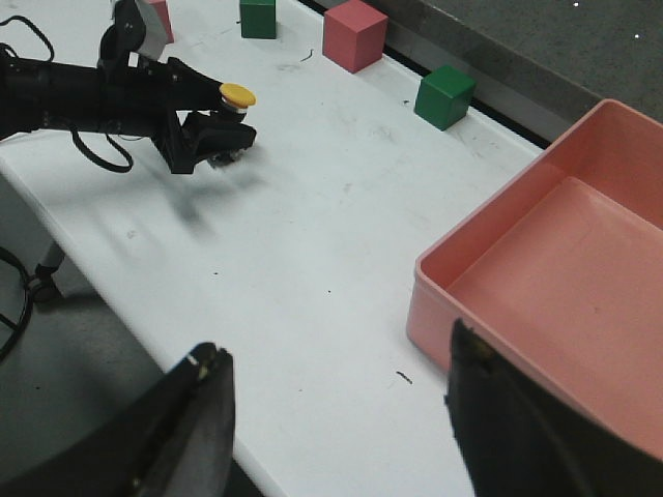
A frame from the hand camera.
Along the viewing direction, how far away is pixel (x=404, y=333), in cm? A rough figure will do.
It's roughly 45 cm from the lens.
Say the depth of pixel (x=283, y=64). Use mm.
Close to 684 mm.
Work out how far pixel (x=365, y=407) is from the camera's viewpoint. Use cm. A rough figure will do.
41 cm, roughly.
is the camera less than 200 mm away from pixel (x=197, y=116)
no
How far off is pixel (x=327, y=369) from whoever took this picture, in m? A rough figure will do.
The camera is 0.43 m from pixel (x=327, y=369).
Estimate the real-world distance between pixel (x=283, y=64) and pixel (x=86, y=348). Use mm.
roughly 892 mm
